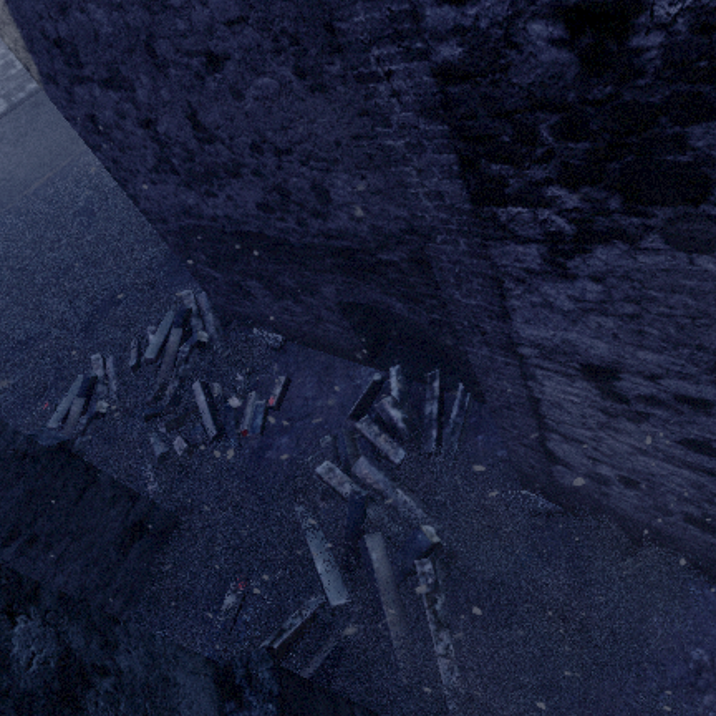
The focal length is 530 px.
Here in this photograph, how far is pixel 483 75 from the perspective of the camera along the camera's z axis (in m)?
2.05

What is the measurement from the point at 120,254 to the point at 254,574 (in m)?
9.45

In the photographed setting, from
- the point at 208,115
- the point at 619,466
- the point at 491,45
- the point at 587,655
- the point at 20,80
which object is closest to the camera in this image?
the point at 491,45

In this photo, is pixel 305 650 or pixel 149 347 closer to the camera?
pixel 305 650

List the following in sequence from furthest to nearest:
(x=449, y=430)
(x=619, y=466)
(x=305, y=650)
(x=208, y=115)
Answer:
1. (x=449, y=430)
2. (x=305, y=650)
3. (x=208, y=115)
4. (x=619, y=466)

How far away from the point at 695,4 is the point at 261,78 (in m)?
3.14

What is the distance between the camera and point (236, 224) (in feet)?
20.1

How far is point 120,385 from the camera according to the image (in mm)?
8796

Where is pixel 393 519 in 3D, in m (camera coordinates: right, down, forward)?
(0.35, 1.60, 5.47)

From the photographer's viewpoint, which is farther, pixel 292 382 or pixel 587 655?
pixel 292 382

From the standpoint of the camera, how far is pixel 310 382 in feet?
25.1

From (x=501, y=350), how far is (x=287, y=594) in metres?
3.39

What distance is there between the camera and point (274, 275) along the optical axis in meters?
6.71

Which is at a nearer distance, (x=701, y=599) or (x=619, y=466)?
(x=619, y=466)

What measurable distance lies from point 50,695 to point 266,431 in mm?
5393

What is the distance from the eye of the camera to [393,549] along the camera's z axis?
5362 millimetres

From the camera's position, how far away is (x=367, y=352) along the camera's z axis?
7011 millimetres

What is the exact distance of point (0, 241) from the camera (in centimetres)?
1773

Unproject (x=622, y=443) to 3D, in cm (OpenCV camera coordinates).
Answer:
(172, 54, 357)

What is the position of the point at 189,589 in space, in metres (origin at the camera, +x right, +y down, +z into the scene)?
(-1.83, 2.48, 5.90)

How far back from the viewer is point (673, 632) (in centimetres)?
431

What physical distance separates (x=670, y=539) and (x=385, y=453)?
2721 millimetres

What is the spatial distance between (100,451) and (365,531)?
15.6 ft
